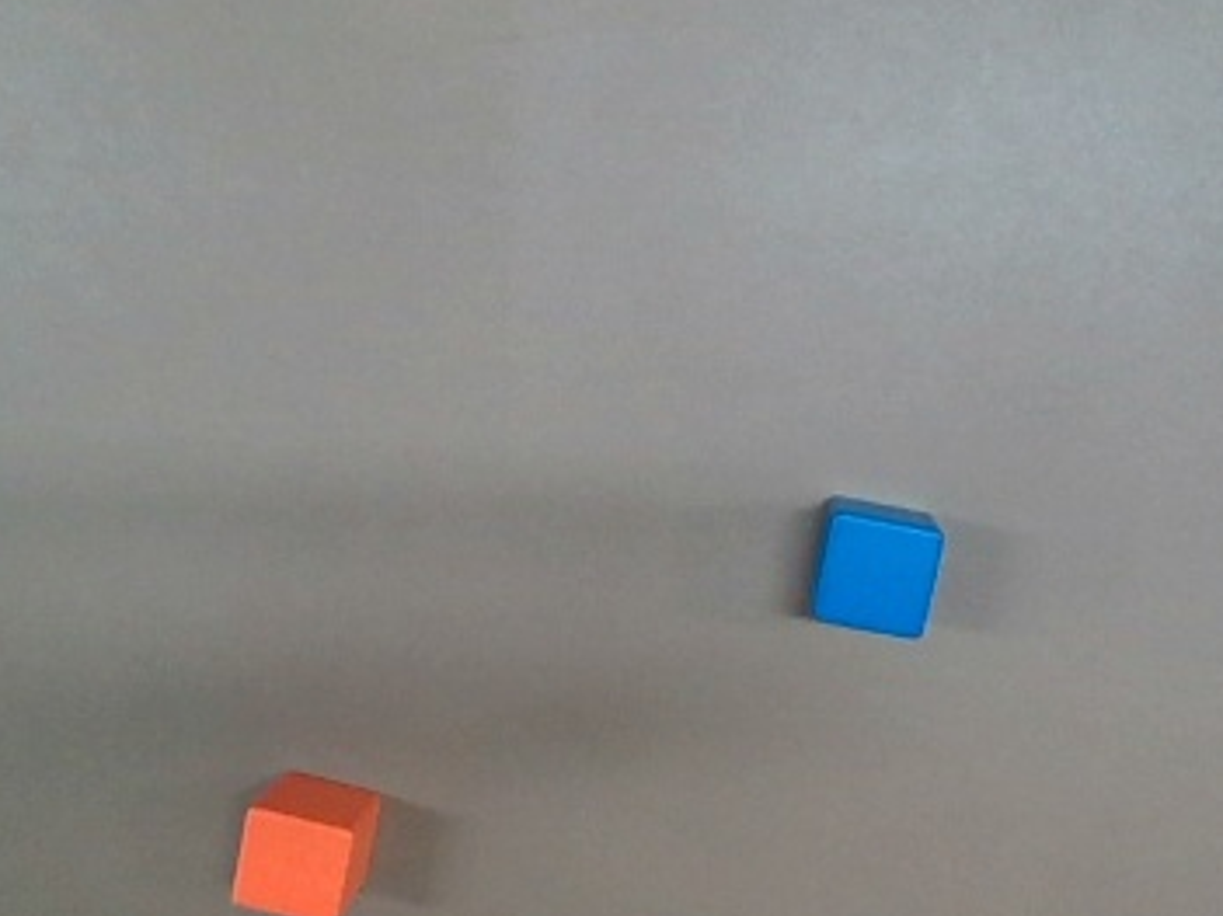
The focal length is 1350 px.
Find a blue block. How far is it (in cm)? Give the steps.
Position in the image: (876, 576)
Edge pixels: (868, 627), (888, 507)
Size in the image = √((888 − 868)² + (627 − 507)²) = 122 px
True size ≈ 5.3 cm
Depth = focal length × true size ÷ size in the image = 1350 × 5.3 ÷ 122 = 58.6 cm
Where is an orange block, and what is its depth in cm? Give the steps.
Position in the image: (308, 830)
Edge pixels: (245, 833), (371, 863)
Size in the image = √((371 − 245)² + (863 − 833)²) = 130 px
True size ≈ 5.8 cm
Depth = focal length × true size ÷ size in the image = 1350 × 5.8 ÷ 130 = 60.2 cm
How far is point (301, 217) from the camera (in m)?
0.606
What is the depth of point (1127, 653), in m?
0.646
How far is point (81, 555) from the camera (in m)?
0.639
